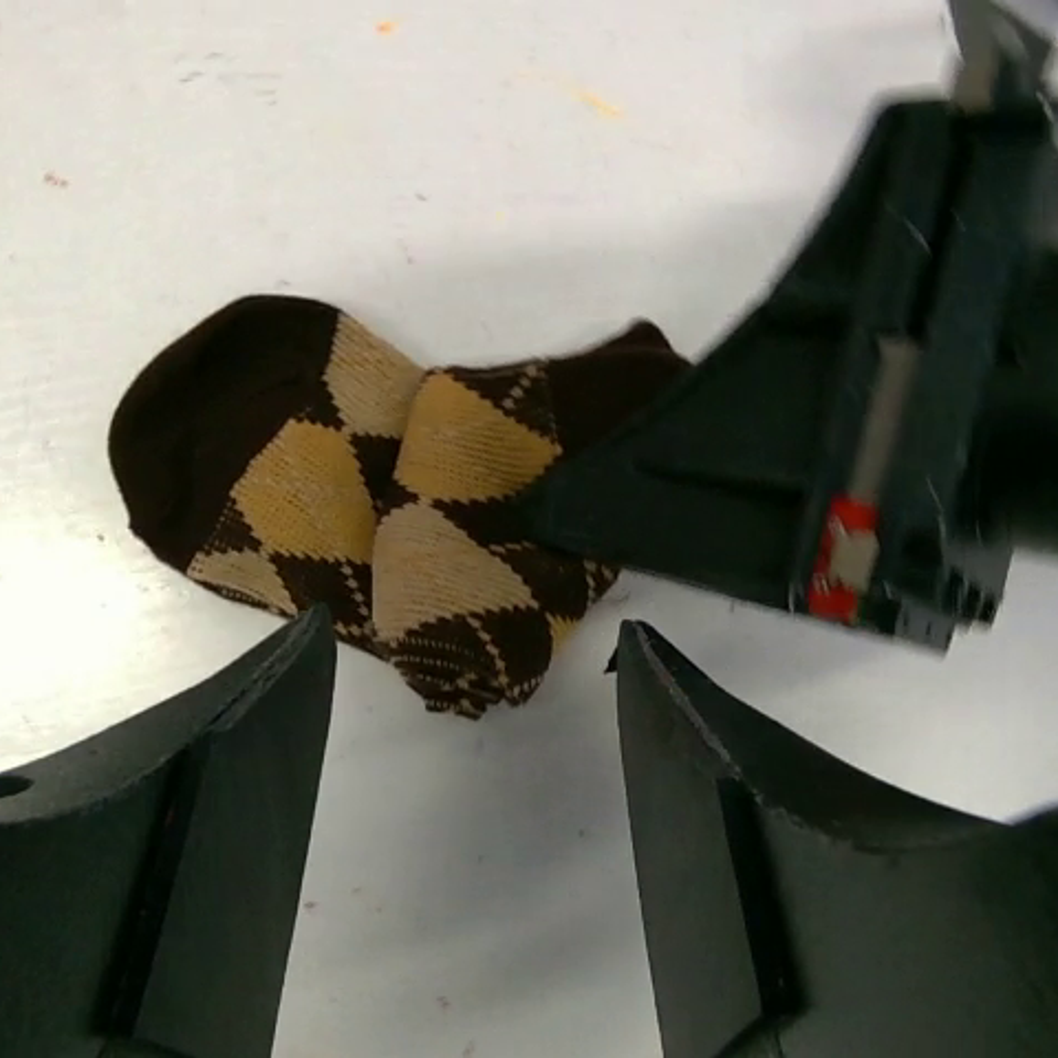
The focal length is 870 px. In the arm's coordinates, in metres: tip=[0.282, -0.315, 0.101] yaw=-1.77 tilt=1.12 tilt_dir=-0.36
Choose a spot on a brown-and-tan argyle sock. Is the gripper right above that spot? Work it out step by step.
Brown-and-tan argyle sock: pixel (256, 439)
Spot straight below the gripper: (411, 657)
Gap right in the image ≈ -0.039 m
Gap up in the image ≈ 0.056 m
Image right, in the arm's axes = (cos(yaw), sin(yaw)) = (cos(-1.77), sin(-1.77)) = (-0.198, -0.980)
Image up, in the arm's axes = (-sin(yaw), cos(yaw)) = (0.980, -0.198)
Move = gap right × image right + gap up × image up = -0.039 × (-0.198, -0.980) + 0.056 × (0.980, -0.198) = (0.063, 0.027) m
Target = tip + move = (0.282, -0.315) + (0.063, 0.027) = (0.345, -0.288) m
Distance to move = √(0.063² + 0.027²) = 0.069 m
Lined up (within 0.02 m)? 0.069 ≥ 0.02, so no
